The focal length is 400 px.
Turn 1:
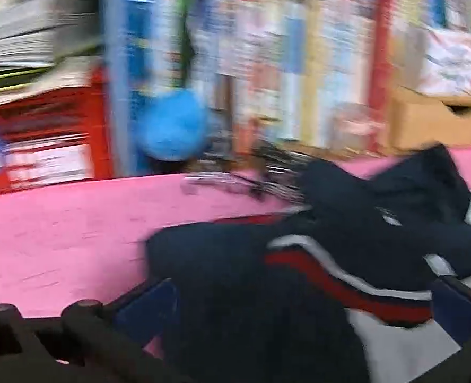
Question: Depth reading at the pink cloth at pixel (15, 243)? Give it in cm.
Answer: 34.5 cm

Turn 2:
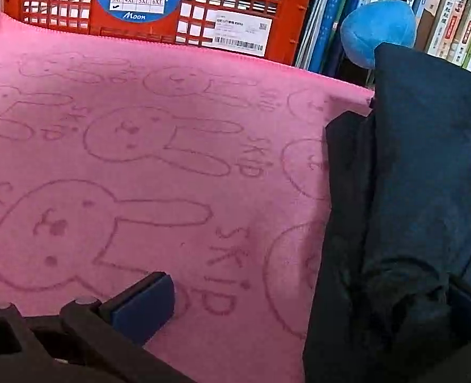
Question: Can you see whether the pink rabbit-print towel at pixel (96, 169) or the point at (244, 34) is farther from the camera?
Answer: The point at (244, 34)

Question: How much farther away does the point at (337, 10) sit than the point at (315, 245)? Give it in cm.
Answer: 18.1 cm

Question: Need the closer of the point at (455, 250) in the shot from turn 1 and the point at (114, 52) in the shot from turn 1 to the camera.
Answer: The point at (455, 250) in the shot from turn 1

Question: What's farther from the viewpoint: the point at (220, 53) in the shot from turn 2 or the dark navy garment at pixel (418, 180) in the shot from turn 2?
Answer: The point at (220, 53) in the shot from turn 2

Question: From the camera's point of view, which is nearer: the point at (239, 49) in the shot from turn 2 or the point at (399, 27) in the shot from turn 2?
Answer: The point at (399, 27) in the shot from turn 2

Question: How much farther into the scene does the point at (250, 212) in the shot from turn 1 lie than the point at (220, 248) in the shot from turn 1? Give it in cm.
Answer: 10.0 cm

